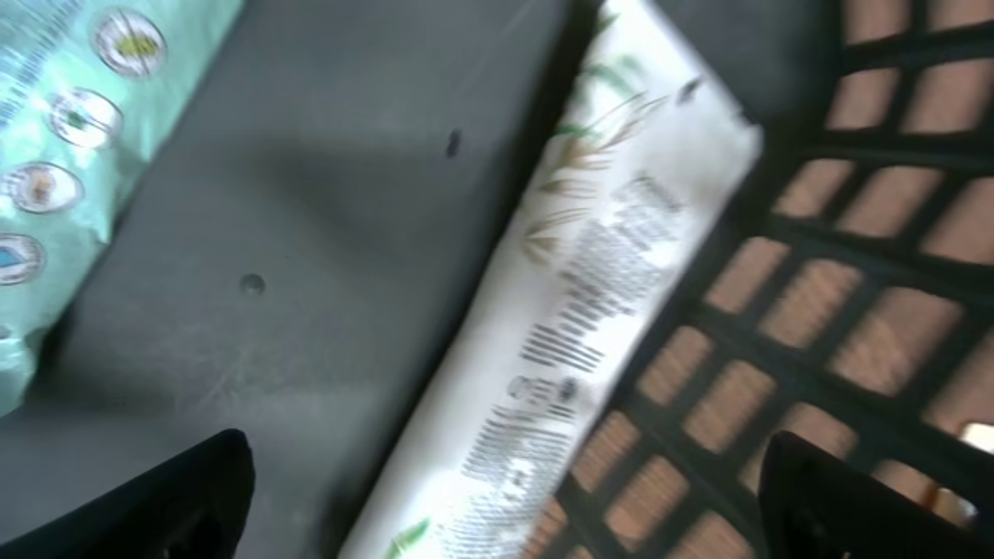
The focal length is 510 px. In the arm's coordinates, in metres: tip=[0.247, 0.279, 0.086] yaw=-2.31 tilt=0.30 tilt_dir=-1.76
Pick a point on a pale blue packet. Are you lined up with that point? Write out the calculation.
Pale blue packet: pixel (104, 59)
Where the gripper would land: (438, 320)
Offset right in the image ≈ -0.075 m
Offset up in the image ≈ 0.074 m
Image right, in the arm's axes = (cos(yaw), sin(yaw)) = (cos(-2.31), sin(-2.31)) = (-0.674, -0.739)
Image up, in the arm's axes = (-sin(yaw), cos(yaw)) = (0.739, -0.674)
Move = offset right × image right + offset up × image up = -0.075 × (-0.674, -0.739) + 0.074 × (0.739, -0.674) = (0.105, 0.006) m
New position = tip + move = (0.247, 0.279) + (0.105, 0.006) = (0.352, 0.285) m
Distance to move = √(0.105² + 0.006²) = 0.105 m
Lined up (within 0.02 m)? 0.105 ≥ 0.02, so no
